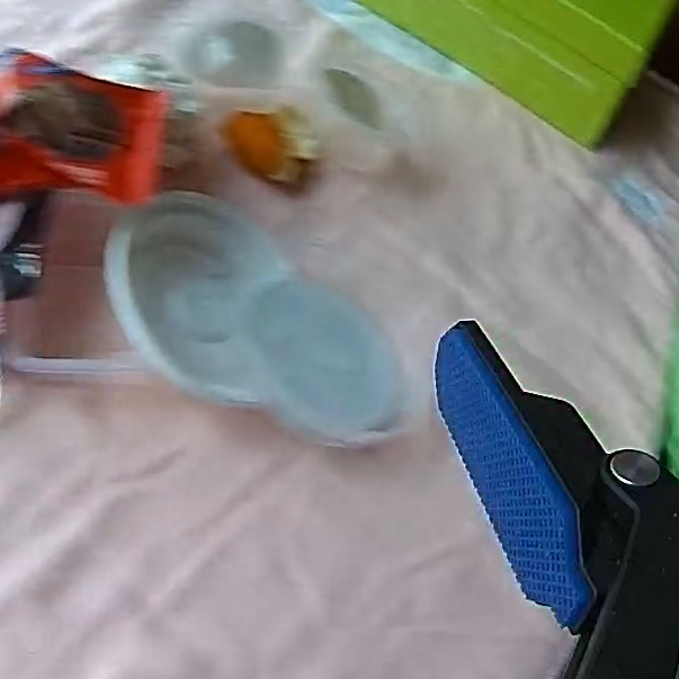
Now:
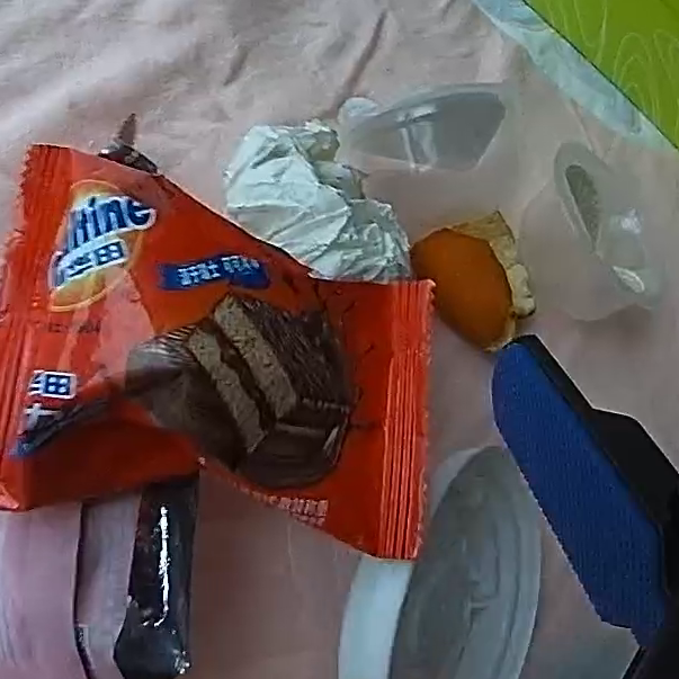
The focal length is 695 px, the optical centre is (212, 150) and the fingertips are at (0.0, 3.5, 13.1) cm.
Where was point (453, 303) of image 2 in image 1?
[245, 150]
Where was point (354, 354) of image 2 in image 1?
[124, 114]
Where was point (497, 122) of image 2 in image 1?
[275, 45]
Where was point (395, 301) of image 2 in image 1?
[149, 98]
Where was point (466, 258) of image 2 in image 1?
[255, 125]
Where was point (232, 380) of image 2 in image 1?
[52, 109]
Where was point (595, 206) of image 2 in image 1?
[372, 102]
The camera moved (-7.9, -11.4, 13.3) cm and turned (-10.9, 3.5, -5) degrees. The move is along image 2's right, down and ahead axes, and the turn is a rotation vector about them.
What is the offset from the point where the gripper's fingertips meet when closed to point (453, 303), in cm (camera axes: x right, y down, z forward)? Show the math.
Same point in image 1: (245, 150)
Lens distortion: large, but it mostly cancels out here
Corrected for the turn = (245, 150) rotated by (10.9, -3.5, 5) degrees = (208, 17)
Parallax in y = 17 - 303 = -286 px
Pixels from centre = 17 - 150 = -133 px
Depth = (focal length * move down - pixels from centre * move ahead) / parallax = (695 * (-11.4) - (-133) * 13.3) / (-286) = (-7923 - (-1768.9)) / (-286) = -6154.1 / (-286) = 21.5 cm
Right of the camera ~ 7.9 cm
Down from the camera ~ 5.0 cm
From the fingertips = (right, down, depth) - fingertips = (7.9, 5.0, 21.5) - (0.0, 3.5, 13.1) = (7.9, 1.5, 8.4) cm
Between the fingers? no
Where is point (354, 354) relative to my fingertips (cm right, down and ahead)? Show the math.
Same point in image 1: (124, 114)
Lens distortion: small
Corrected for the turn = (124, 114) rotated by (10.9, -3.5, 5) degrees = (87, -32)
Parallax in y = -32 - 354 = -386 px
Pixels from centre = -32 - 150 = -182 px
Depth = (focal length * move down - pixels from centre * move ahead) / parallax = (695 * (-11.4) - (-182) * 13.3) / (-386) = (-7923 - (-2420.6)) / (-386) = -5502.4 / (-386) = 14.3 cm
Right of the camera ~ 3.0 cm
Down from the camera ~ 4.3 cm
From the fingertips = (right, down, depth) - fingertips = (3.0, 4.3, 14.3) - (0.0, 3.5, 13.1) = (3.0, 0.8, 1.2) cm
Between the fingers? maybe
